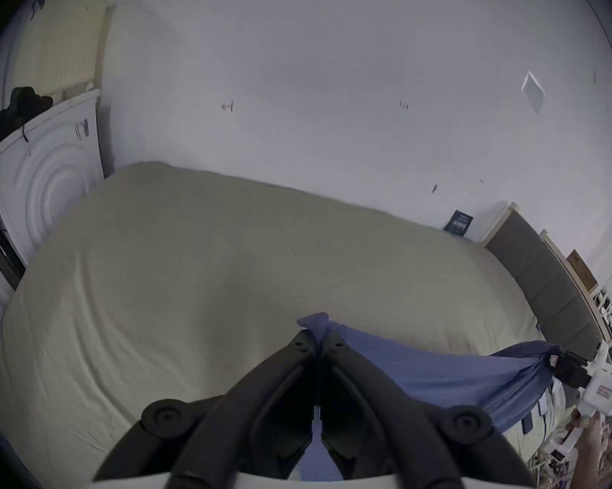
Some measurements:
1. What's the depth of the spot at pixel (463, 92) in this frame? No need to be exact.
57 centimetres
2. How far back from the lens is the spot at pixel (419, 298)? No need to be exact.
57 centimetres
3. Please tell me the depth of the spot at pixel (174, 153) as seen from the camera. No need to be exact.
77 centimetres
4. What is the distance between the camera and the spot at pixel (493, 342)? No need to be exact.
49 centimetres
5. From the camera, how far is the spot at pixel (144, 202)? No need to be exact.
55 centimetres
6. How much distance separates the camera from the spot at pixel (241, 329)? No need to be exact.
38 centimetres
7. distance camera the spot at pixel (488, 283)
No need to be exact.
73 centimetres
